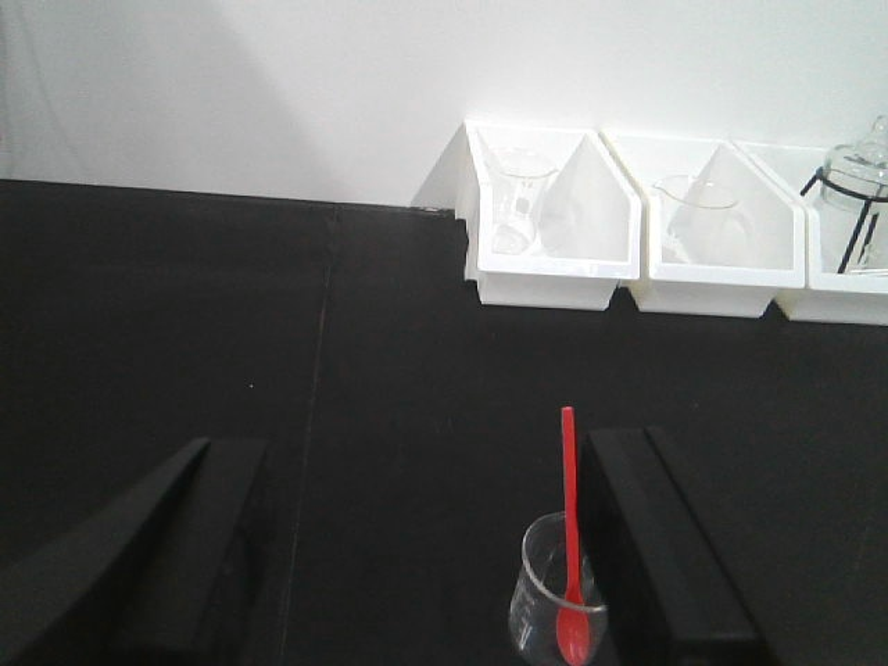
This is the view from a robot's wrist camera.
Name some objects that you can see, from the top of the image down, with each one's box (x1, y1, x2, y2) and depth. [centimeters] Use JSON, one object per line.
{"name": "clear glass cup", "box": [821, 115, 888, 214], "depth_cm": 66.9}
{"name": "white plastic bin", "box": [456, 121, 641, 309], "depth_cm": 72.4}
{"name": "white plastic bin", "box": [602, 132, 805, 318], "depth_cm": 66.9}
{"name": "white plastic bin", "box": [737, 142, 888, 325], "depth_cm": 67.6}
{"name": "clear glass cup", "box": [488, 147, 558, 254], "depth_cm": 75.3}
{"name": "clear glass cup", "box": [654, 175, 753, 266], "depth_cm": 67.1}
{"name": "red spoon", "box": [556, 407, 592, 666], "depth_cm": 34.9}
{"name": "clear glass cup", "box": [509, 512, 608, 666], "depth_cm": 34.6}

